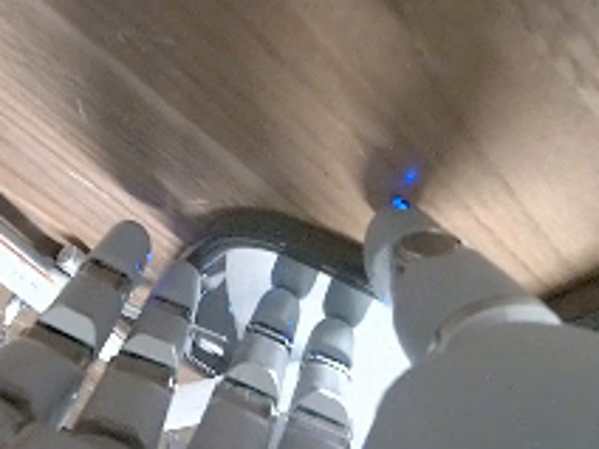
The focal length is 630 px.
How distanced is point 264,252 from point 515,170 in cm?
5.4

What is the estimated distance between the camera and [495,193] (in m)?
0.106

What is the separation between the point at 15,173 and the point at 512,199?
11.5cm

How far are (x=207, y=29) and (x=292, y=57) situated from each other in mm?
14

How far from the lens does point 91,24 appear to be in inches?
4.27

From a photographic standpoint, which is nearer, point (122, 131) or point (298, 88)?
point (298, 88)

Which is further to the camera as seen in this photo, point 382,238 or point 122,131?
point 122,131

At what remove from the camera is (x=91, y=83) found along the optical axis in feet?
0.393

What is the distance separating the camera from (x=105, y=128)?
5.06 inches

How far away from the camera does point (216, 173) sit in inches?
4.98

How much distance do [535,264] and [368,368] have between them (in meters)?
0.048

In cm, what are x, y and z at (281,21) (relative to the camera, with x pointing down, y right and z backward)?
(-2.7, -0.3, -9.5)

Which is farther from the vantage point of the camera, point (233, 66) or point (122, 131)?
point (122, 131)

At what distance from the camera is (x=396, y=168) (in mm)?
109

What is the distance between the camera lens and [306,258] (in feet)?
0.428

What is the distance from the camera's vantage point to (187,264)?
0.458 ft

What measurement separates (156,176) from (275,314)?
37mm

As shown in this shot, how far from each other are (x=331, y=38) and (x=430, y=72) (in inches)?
0.58

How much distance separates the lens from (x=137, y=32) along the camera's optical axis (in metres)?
0.106

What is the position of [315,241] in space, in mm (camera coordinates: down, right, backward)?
(4, 3, -130)

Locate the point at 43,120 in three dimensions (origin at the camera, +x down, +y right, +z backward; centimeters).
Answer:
(-2.0, -5.4, -13.4)
